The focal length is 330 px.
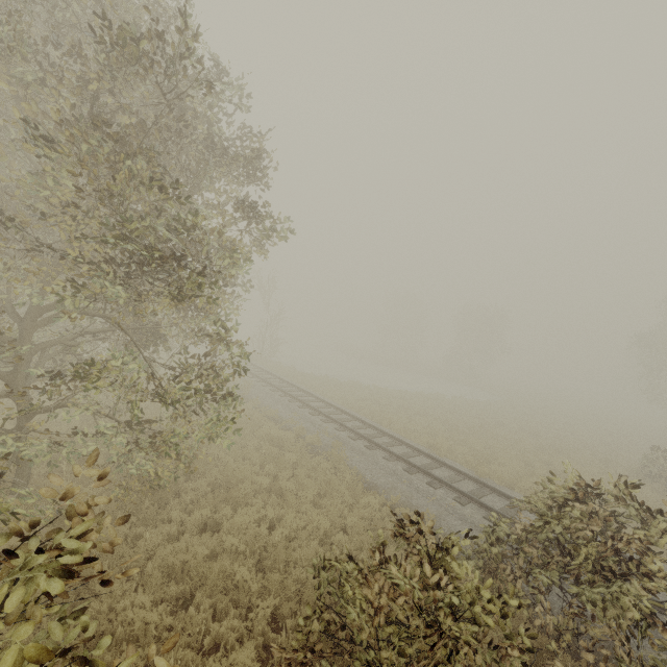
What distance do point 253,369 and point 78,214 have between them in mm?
20553

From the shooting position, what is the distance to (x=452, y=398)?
30.6 meters

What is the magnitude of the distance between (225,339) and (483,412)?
25.2 m

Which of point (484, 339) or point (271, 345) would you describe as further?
point (484, 339)

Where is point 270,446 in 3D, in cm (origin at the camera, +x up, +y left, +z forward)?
(-411, 229, 1213)

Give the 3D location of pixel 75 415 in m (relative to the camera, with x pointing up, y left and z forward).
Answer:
(-1.44, 4.55, 5.89)

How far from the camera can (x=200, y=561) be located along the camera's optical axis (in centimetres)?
643

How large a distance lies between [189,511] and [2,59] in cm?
944

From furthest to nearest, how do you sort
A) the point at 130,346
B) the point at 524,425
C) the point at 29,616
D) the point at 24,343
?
the point at 524,425 → the point at 130,346 → the point at 24,343 → the point at 29,616

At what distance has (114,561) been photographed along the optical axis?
20.7ft

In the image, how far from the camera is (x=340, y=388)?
976 inches

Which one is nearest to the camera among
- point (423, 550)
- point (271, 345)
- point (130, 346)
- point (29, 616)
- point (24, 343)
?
point (29, 616)

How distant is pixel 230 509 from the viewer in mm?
8398

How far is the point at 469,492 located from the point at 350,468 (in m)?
4.03

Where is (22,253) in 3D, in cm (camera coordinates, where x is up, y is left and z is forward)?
(185, 721, 773)

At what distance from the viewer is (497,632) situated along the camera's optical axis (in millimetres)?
6520

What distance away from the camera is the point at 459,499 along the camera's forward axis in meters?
10.5

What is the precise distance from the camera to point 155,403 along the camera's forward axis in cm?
1396

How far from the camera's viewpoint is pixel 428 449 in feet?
51.0

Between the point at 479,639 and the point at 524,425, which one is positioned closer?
the point at 479,639

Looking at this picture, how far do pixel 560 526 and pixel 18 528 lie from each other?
740 centimetres

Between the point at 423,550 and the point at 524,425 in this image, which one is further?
the point at 524,425

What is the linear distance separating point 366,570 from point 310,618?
94 centimetres
